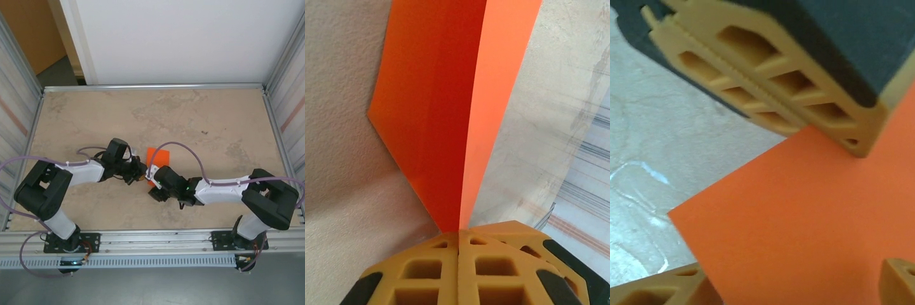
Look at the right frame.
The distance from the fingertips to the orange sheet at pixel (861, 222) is 2.6 centimetres.
